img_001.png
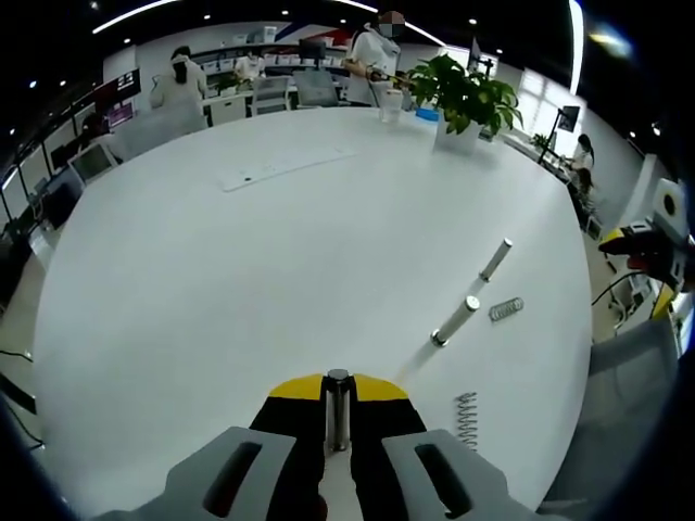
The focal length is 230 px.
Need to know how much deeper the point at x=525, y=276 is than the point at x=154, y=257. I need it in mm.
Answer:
37 millimetres
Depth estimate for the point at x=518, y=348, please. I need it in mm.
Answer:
176 millimetres
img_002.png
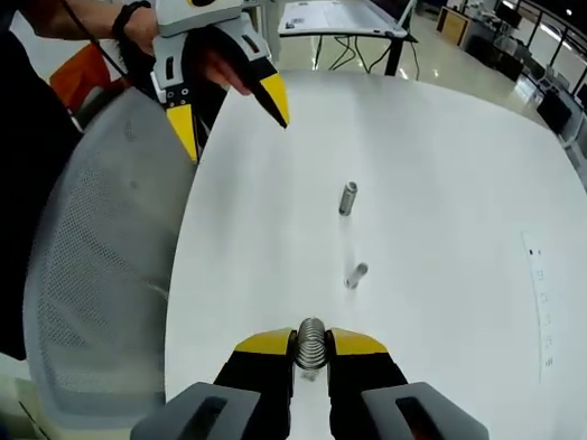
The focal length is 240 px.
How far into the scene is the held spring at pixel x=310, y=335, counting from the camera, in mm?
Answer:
113 millimetres
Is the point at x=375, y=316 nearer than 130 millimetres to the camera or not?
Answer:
no
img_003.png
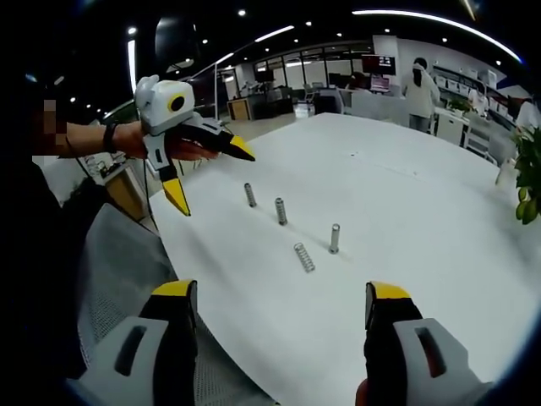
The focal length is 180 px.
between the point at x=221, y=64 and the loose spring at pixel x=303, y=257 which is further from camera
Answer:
the point at x=221, y=64
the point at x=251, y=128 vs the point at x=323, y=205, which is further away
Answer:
the point at x=251, y=128
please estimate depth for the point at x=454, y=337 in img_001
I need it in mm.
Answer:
185 millimetres
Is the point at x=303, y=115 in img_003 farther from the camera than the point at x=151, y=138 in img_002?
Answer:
yes
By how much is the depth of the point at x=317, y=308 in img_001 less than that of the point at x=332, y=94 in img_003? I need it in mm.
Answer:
3774 millimetres
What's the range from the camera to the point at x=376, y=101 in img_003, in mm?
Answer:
997 millimetres
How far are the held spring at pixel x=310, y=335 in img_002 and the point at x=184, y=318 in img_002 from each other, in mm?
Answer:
206 millimetres
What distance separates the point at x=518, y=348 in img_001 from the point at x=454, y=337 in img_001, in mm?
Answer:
84 millimetres
